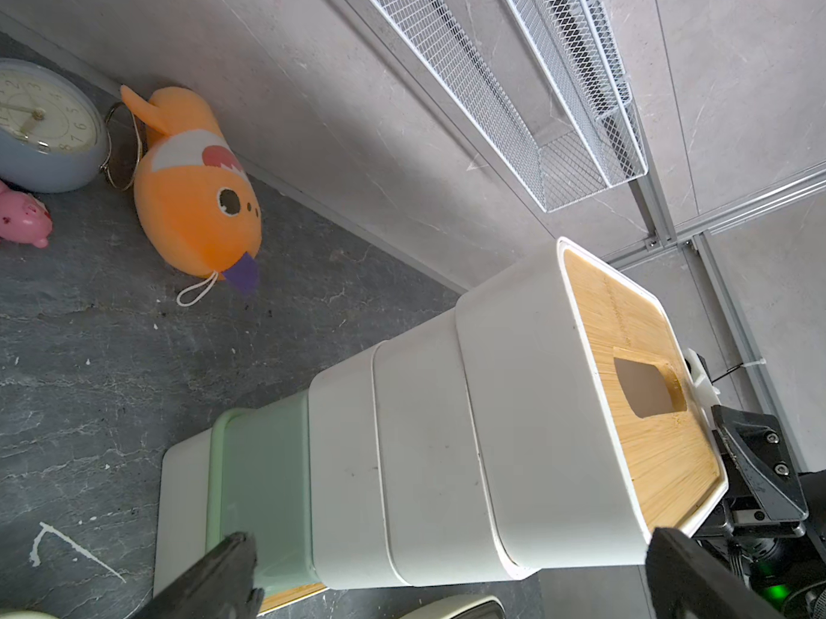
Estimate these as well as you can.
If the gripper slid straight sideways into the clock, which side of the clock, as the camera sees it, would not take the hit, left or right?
Left.
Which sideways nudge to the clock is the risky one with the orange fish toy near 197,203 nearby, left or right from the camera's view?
Right.
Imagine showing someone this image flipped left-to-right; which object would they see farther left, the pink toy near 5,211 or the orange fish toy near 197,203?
The orange fish toy.
